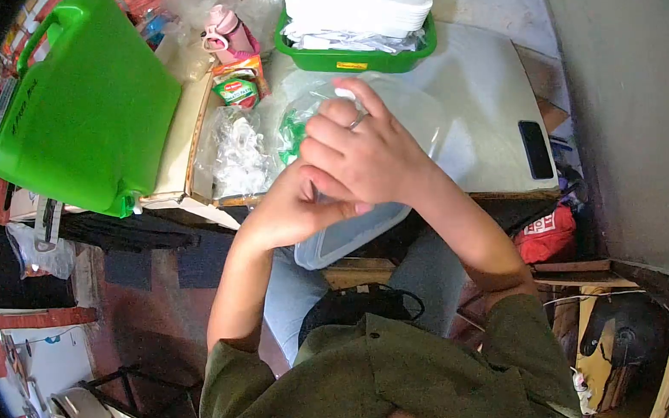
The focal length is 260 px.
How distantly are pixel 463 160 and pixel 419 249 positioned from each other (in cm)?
25.8

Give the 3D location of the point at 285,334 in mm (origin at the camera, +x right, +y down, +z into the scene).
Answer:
(-118, 286, 548)

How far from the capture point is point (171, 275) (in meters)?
1.23

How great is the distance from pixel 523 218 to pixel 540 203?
0.08m

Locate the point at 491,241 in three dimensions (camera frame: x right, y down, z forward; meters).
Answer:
(0.177, 0.037, 0.258)

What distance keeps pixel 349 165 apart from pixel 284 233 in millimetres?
83

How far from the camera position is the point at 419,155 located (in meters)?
0.23

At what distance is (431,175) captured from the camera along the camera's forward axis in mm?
240

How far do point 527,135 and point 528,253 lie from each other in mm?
835

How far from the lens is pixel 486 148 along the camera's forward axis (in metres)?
0.57

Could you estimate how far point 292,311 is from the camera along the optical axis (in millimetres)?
563

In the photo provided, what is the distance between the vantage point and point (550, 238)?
3.205 ft

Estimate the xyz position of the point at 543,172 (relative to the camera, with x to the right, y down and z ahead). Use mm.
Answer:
(546, -104, 527)

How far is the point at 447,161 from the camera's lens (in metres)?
0.57

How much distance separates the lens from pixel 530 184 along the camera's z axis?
52.7cm

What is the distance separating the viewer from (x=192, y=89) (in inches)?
19.51
